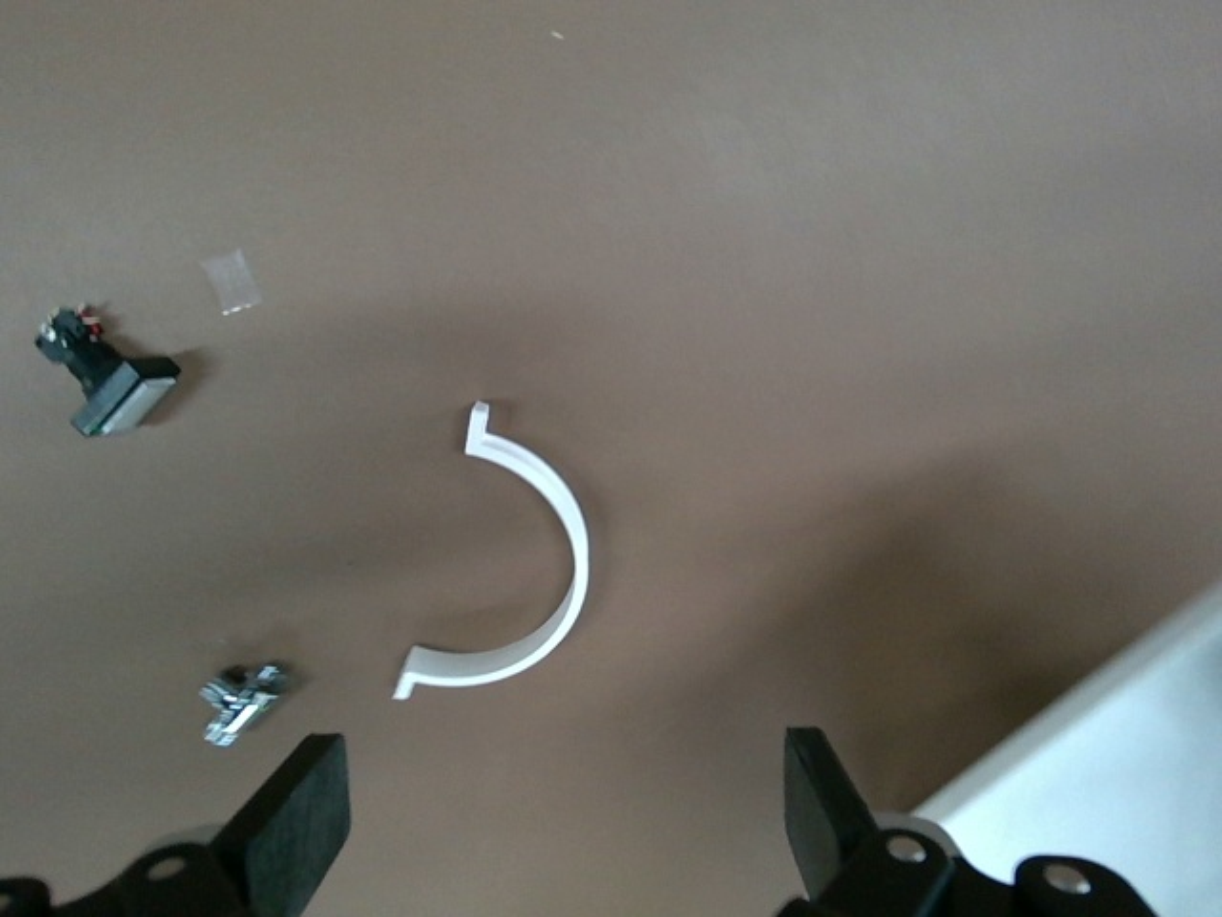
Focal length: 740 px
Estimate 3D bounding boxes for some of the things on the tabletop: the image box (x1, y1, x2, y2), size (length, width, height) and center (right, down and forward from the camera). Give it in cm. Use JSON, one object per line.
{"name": "black electronic component", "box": [36, 306, 179, 436], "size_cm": [7.0, 5.1, 3.0], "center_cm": [-27.6, -4.6, 39.9]}
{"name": "white curved plastic part", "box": [393, 401, 590, 699], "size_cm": [19.1, 9.5, 2.0], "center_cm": [-6.1, 6.9, 44.9]}

